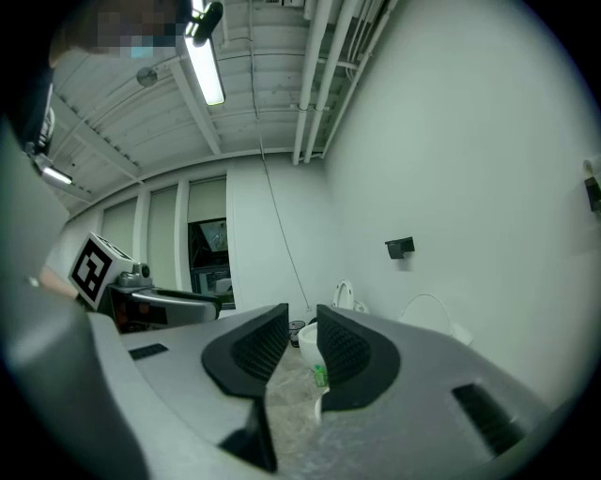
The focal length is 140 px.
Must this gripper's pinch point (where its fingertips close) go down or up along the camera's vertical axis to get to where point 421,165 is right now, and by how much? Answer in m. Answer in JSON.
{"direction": "up", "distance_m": 0.476}

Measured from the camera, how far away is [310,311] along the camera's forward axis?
1.72 m

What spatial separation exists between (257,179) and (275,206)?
1.769 feet

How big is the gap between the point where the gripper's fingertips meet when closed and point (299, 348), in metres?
1.82

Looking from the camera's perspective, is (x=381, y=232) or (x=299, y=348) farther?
(x=299, y=348)

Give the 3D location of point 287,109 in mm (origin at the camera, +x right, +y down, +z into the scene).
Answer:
(-183, -1643, 1470)

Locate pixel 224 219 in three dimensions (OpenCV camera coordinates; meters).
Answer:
(-1.178, -0.244, 2.008)

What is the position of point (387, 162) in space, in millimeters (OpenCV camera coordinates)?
(658, -565, 926)

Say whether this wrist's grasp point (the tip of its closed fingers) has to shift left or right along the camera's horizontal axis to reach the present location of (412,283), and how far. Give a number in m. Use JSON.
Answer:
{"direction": "right", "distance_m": 0.783}

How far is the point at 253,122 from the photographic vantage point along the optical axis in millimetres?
1568

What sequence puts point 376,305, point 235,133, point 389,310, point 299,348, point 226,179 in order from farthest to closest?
point 226,179
point 235,133
point 299,348
point 376,305
point 389,310

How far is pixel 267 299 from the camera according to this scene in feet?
5.56

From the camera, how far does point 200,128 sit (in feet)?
4.10

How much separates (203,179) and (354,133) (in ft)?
7.72

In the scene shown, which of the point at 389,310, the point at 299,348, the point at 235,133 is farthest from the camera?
the point at 235,133

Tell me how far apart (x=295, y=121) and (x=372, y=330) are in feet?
7.59

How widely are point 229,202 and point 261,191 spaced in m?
0.49

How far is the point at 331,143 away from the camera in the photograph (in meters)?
1.80

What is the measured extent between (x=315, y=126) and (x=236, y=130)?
3.672 feet

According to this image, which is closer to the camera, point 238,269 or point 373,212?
point 373,212

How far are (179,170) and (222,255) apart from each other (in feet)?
5.59

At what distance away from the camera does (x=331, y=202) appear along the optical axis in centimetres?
207.5

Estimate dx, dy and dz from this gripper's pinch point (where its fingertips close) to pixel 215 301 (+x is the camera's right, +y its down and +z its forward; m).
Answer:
(-0.090, 0.021, 0.030)

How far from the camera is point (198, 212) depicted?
6.311ft

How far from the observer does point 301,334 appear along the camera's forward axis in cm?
110.2

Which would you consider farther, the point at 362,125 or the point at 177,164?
the point at 177,164

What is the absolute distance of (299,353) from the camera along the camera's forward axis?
51.38 inches
